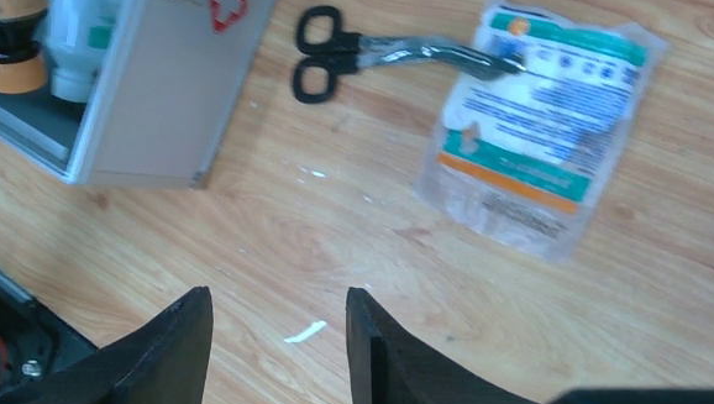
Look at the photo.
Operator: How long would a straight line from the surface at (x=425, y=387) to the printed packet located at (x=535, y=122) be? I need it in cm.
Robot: 24.5cm
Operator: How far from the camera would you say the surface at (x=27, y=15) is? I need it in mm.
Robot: 231mm
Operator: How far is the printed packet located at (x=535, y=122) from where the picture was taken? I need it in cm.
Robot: 29.8cm
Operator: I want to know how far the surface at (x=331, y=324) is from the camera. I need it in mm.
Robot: 347mm
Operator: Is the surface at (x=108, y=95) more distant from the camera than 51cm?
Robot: no
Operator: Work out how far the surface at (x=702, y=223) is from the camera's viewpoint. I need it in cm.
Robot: 27.9cm
